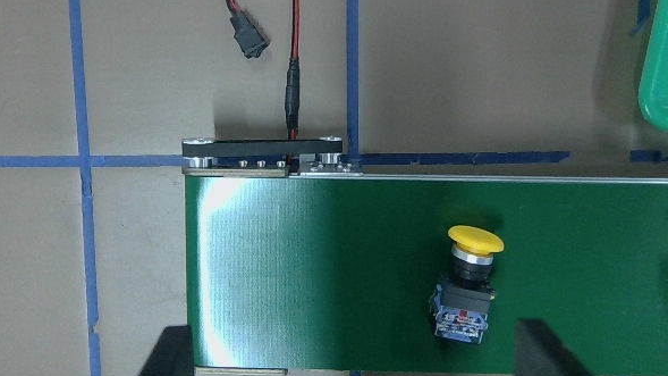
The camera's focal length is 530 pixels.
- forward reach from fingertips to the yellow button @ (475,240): 21.1 cm.
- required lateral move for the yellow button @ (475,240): Right.
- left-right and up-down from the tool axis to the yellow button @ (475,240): 10.5 cm to the right, 3.4 cm down.
